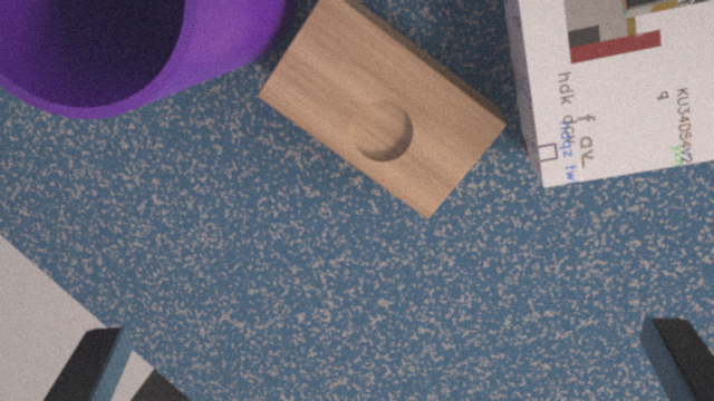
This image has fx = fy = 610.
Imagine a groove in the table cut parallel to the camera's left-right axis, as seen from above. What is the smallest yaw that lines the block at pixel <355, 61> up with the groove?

around 35 degrees

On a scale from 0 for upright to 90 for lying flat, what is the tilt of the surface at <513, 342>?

around 90 degrees

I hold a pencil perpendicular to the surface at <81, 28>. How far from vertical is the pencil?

around 90 degrees

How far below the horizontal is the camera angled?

around 69 degrees

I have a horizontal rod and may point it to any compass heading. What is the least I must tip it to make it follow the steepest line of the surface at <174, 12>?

around 0 degrees

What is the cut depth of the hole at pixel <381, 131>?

around 0.4 cm

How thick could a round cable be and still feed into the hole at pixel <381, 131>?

around 2.3 cm

